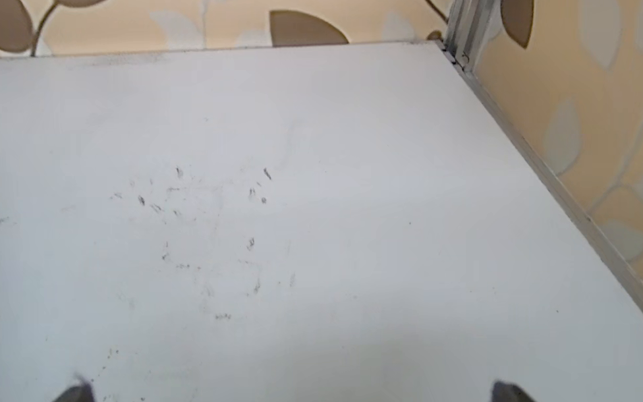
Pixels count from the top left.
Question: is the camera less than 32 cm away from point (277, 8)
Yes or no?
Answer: no

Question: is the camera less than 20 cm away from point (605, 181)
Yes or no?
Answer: no

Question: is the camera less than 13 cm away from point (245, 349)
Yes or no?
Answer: no

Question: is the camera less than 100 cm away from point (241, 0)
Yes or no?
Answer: yes

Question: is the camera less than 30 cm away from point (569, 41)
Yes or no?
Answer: no

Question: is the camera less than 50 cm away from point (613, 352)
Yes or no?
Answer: yes

